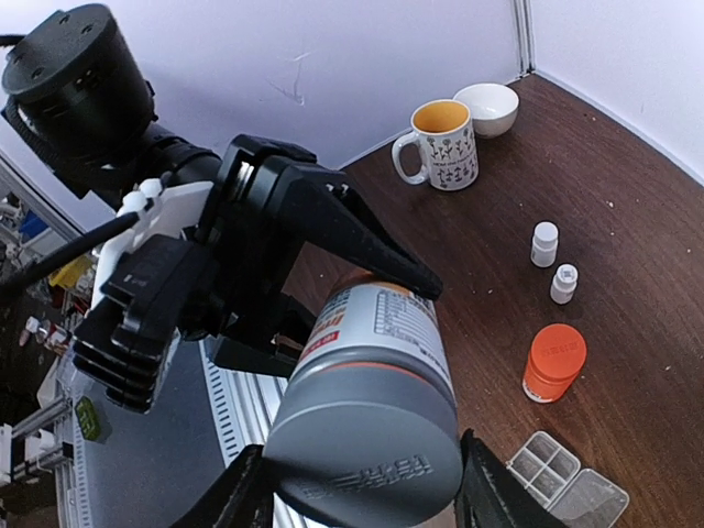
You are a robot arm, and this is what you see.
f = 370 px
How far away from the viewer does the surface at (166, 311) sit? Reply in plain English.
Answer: The surface at (166, 311) lies at roughly 3 inches from the camera.
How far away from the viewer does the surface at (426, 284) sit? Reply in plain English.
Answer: The surface at (426, 284) lies at roughly 6 inches from the camera.
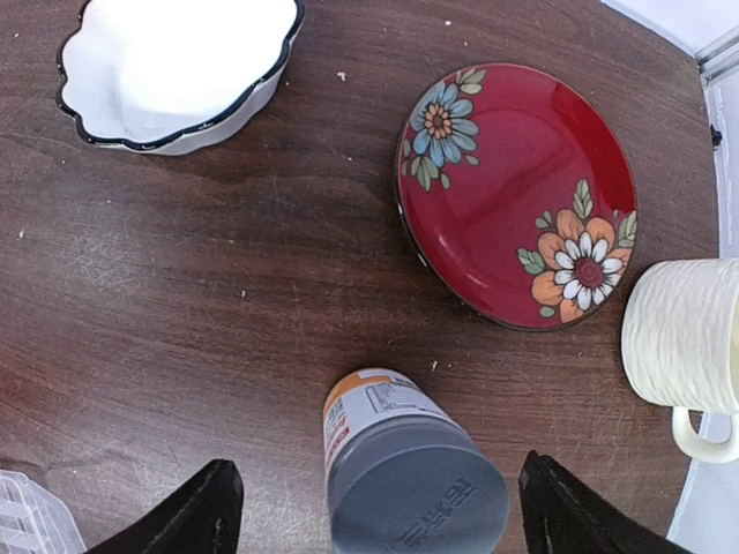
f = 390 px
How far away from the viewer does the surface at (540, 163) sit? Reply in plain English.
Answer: The surface at (540, 163) lies at roughly 8 inches from the camera.
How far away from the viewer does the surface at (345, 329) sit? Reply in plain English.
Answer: The surface at (345, 329) lies at roughly 8 inches from the camera.
